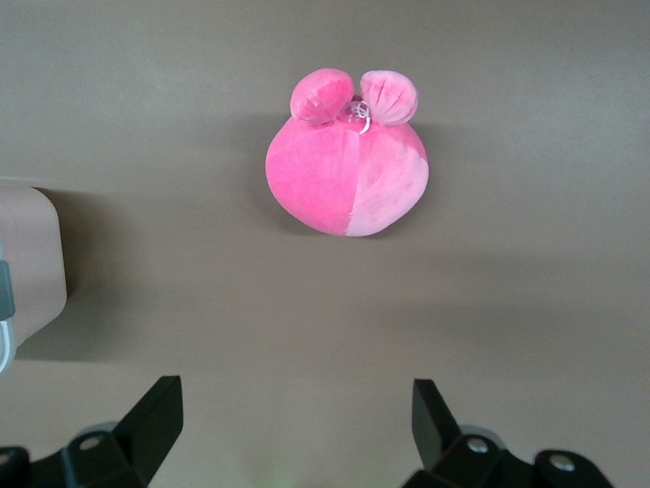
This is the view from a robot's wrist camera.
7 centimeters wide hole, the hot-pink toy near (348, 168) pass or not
no

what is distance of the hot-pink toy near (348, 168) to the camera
38.5 centimeters

